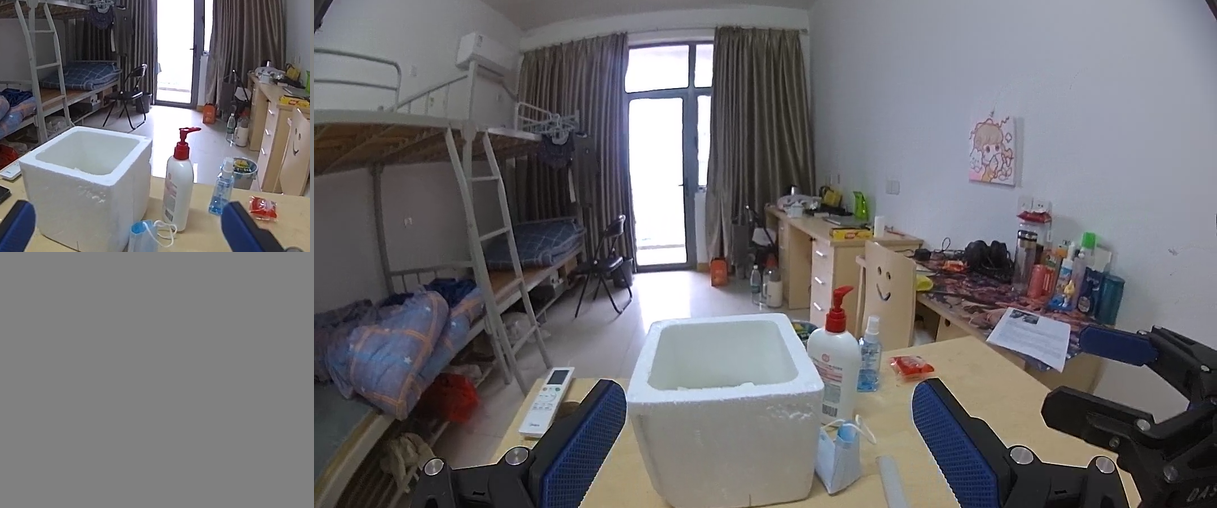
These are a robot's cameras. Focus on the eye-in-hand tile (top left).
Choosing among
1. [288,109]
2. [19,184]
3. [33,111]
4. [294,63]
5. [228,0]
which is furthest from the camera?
[228,0]

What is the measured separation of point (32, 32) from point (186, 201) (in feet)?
6.162

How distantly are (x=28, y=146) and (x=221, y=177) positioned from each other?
215.0 cm

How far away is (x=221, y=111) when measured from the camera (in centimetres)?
338.5

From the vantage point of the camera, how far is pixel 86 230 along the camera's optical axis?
0.342 m

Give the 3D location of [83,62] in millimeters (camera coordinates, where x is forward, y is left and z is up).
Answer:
(3733, 1131, 1028)

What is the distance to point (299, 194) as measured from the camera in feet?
2.747

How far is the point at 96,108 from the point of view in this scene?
3.306m

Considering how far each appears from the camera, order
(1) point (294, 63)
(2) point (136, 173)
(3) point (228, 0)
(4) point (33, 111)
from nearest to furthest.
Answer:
(2) point (136, 173)
(4) point (33, 111)
(1) point (294, 63)
(3) point (228, 0)

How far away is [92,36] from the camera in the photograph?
149.90 inches

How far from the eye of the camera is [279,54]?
311.7cm

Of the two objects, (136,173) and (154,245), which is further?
(136,173)

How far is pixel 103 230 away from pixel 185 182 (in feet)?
0.507

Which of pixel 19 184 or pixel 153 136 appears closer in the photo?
pixel 19 184

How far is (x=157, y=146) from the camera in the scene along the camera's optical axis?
2544 millimetres

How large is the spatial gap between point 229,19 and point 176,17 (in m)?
0.853

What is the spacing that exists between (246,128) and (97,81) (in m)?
1.977

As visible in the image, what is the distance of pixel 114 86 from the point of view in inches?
146.46

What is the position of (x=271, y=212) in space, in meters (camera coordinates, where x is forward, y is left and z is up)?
(0.452, -0.250, -0.176)

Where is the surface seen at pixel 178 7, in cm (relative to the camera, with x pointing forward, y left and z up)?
(352.5, -40.0, 186.1)

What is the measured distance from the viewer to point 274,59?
317.0cm

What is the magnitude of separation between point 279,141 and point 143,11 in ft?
9.461
